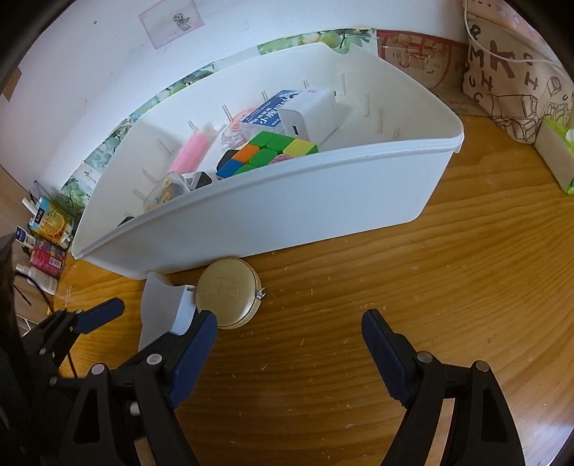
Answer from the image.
How far back from the lens is the white charger at [312, 111], in centimetres? Roughly is fine.
17 centimeters
Calculate the distance from the frosted white scoop at [161, 305] to point [263, 327]. (in centimetres) Roughly is fine.
9 centimeters
How far is the white plastic bin at [323, 201] away from the round beige case at [228, 296], in centimetres? Roughly is fine.
9 centimeters
Is the white plastic bin at [323, 201] more remote from the camera than the round beige case at [228, 296]? Reply YES or NO.
NO
In this image, which is closer: point [211, 116] or the frosted white scoop at [161, 305]?
The frosted white scoop at [161, 305]
Please tell me the depth of the colour cube at [269, 152] as seen from the camera. (in centimetres) Roughly is fine.
14 centimeters
How far is the colour cube at [269, 152] to the white charger at [312, 111], in centimetres? Roughly is fine.
7 centimeters
